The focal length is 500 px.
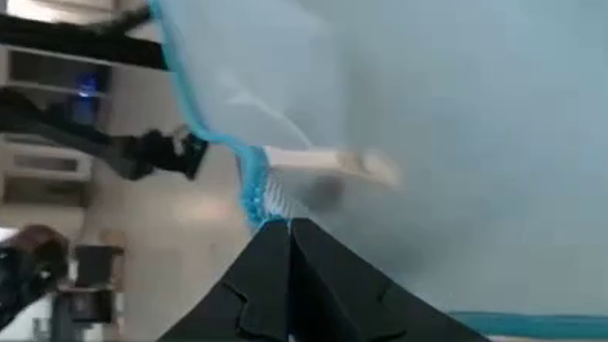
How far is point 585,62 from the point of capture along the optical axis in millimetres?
309

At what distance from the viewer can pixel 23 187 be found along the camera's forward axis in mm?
5464

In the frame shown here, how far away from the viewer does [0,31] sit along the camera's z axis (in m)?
0.633

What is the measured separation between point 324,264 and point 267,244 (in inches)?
0.49

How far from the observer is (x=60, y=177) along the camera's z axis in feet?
18.496

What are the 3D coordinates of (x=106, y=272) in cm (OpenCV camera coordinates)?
(-235.5, 120.9, 566.1)

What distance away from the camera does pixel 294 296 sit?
90mm

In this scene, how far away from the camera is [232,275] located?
7.6 cm

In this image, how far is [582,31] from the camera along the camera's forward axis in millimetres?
315

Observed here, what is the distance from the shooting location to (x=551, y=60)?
32.1cm

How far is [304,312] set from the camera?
0.088 metres

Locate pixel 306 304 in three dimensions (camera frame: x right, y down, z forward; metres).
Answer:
(0.000, 0.023, 0.086)

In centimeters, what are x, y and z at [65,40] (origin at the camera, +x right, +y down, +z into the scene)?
(-34.7, -19.0, 67.2)

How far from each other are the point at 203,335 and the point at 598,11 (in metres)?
0.330
